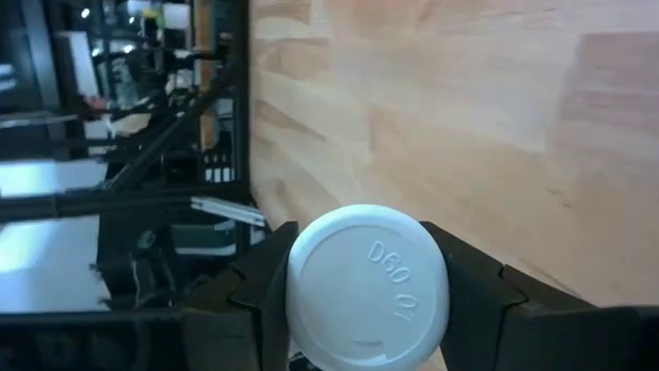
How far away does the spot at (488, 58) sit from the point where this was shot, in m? 0.151
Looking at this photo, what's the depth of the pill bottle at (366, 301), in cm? 8.0
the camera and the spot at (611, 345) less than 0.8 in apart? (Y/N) N
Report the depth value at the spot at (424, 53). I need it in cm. 18.9
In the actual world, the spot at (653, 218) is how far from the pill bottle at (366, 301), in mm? 93
